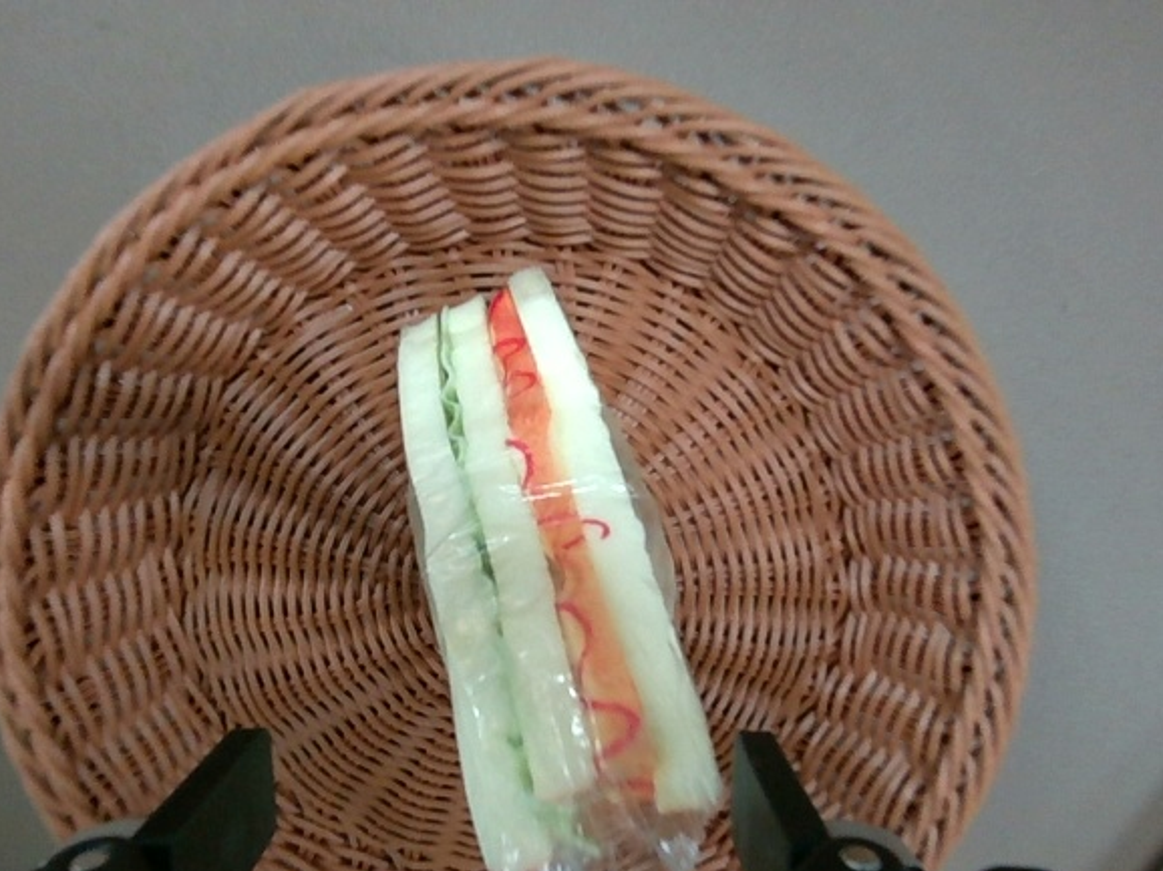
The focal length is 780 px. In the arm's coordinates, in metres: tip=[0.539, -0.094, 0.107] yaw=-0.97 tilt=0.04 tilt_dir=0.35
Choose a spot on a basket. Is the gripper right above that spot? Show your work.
Basket: at (180, 503)
Where the gripper would land: (509, 743)
Gap right in the image ≈ -0.112 m
Gap up in the image ≈ 0.039 m
Image right, in the arm's axes = (cos(yaw), sin(yaw)) = (cos(-0.97), sin(-0.97)) = (0.565, -0.825)
Image up, in the arm's axes = (-sin(yaw), cos(yaw)) = (0.825, 0.565)
Move = gap right × image right + gap up × image up = -0.112 × (0.565, -0.825) + 0.039 × (0.825, 0.565) = (-0.031, 0.114) m
New position = tip + move = (0.539, -0.094) + (-0.031, 0.114) = (0.508, 0.020) m
Distance to move = √((-0.031)² + 0.114²) = 0.118 m
Lined up (within 0.02 m)? 0.118 ≥ 0.02, so no
